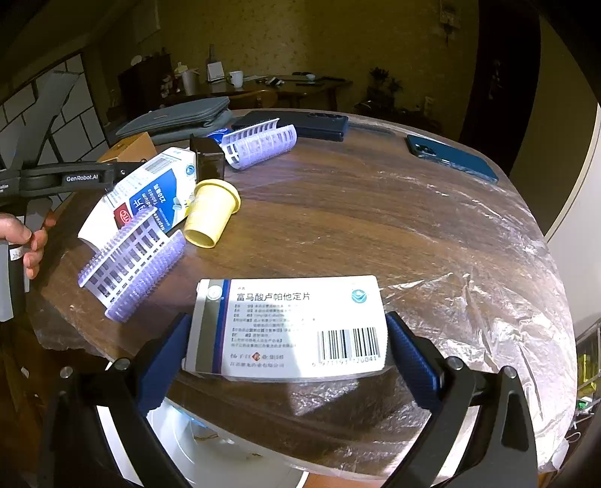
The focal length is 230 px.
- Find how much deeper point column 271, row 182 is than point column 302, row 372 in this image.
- 11.4 cm
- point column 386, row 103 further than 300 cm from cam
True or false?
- false
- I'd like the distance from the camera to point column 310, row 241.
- 15.5 cm
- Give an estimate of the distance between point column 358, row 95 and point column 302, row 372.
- 181.8 cm
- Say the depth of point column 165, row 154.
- 16.0 cm
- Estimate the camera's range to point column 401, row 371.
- 8.2 cm
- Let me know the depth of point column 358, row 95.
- 135.8 cm
